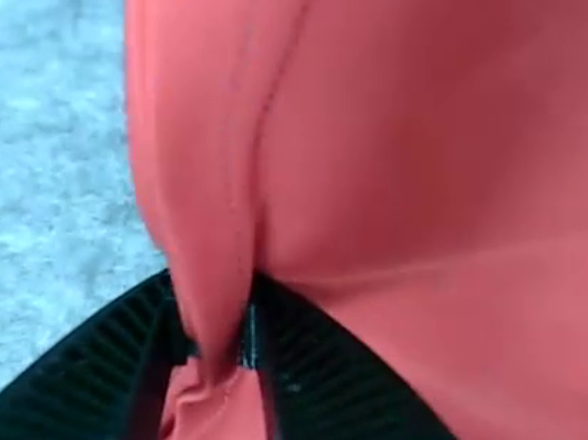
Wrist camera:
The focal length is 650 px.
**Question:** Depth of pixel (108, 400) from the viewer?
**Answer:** Estimated at 3.6in.

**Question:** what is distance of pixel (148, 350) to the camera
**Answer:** Roughly 4.0in from the viewpoint.

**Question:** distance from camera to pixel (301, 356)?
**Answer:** 4.0in.

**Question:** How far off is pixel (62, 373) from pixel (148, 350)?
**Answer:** About 0.5in, straight-line.

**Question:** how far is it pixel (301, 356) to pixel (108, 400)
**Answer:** It comes to 1.2in.

